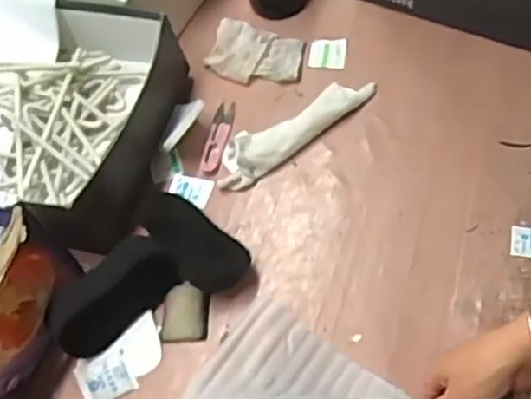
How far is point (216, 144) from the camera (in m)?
0.781
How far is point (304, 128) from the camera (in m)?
0.760
